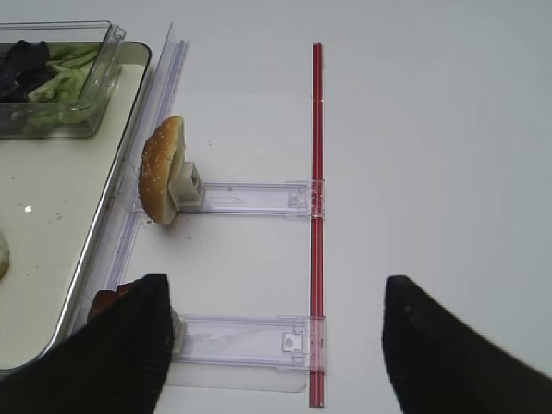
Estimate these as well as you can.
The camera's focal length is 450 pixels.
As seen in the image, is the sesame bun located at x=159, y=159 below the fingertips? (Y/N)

N.

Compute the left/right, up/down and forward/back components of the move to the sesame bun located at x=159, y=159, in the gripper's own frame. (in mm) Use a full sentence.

You'd move 88 millimeters to the left, 34 millimeters down and 226 millimeters forward.

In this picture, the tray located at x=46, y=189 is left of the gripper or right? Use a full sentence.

With the gripper as reference, the tray located at x=46, y=189 sits to the left.

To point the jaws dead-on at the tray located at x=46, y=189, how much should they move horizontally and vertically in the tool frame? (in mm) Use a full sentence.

The gripper should go 215 millimeters to the left and 87 millimeters down.

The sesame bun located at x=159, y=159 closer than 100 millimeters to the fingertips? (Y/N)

N

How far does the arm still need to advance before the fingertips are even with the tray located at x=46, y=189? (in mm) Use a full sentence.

The forward distance from the fingertips along the gripper's axis to the tray located at x=46, y=189 is 297 millimeters.

